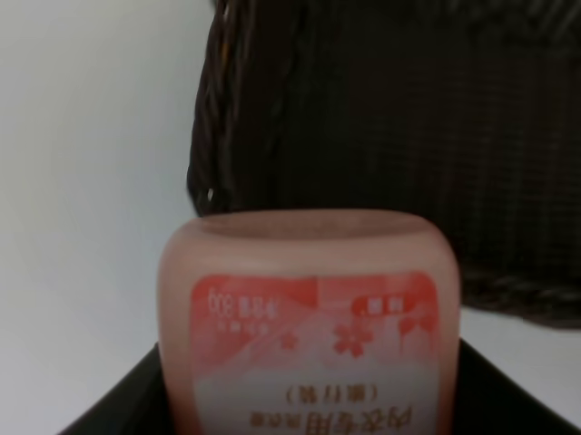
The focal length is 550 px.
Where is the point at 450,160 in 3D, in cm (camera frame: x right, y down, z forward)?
(8.8, -3.4, 31.1)

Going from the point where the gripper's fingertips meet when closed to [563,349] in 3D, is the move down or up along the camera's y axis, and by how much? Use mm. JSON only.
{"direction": "down", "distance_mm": 45}

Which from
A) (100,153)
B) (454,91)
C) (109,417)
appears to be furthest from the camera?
(454,91)

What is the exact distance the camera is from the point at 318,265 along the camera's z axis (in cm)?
8.8

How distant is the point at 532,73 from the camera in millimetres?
321

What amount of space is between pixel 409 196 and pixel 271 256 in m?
0.23

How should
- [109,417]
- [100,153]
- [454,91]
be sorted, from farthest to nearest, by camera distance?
[454,91], [100,153], [109,417]

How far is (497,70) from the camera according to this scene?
1.042 ft

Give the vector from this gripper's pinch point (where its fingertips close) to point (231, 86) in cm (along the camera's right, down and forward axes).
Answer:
(-2.8, -8.2, 8.8)

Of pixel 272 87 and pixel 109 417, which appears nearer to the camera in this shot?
pixel 109 417

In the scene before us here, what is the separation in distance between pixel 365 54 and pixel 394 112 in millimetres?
36

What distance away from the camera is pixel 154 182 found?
0.960ft

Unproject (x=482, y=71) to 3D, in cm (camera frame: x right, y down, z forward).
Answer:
(10.7, -8.6, 31.6)

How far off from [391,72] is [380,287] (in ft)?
0.80

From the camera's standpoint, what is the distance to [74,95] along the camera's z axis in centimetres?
28.8

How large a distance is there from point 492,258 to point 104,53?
0.24 m

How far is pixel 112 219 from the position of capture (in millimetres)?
288

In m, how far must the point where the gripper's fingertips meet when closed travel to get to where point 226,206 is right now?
0.09

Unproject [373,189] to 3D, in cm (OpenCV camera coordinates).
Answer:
(4.4, -1.8, 30.6)

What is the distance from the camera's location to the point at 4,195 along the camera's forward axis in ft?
0.92

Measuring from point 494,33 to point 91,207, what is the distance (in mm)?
242

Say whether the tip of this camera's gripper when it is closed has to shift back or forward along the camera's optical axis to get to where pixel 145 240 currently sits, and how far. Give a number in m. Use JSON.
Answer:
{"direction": "forward", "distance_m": 0.167}

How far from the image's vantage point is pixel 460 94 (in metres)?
0.31

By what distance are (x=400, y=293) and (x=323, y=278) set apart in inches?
0.51

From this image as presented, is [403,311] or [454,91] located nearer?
[403,311]

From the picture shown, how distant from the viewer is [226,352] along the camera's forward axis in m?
0.09
